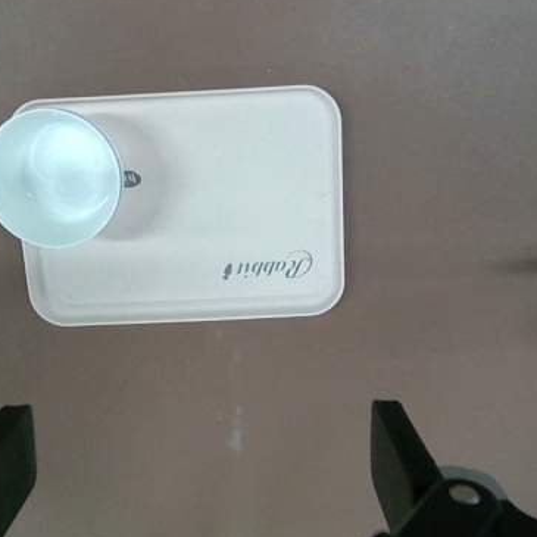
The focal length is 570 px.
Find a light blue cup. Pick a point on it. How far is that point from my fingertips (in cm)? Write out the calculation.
Where the fingertips would meet: pixel (205, 413), depth ~ 16.4 cm
Light blue cup: pixel (52, 168), depth ~ 51.8 cm
Forward = object depth - fingertip depth = 51.8 - 16.4 = 35.4 cm
Right of the fingertips ~ -16.2 cm
Down from the fingertips ~ -8.9 cm
Straight-line distance = sqrt(forward**2 + right**2 + down**2) = sqrt(35.4**2 + (-16.2)**2 + (-8.9)**2) = 39.9 cm
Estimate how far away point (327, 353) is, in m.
0.573
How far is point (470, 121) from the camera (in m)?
0.524
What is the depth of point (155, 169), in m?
0.536
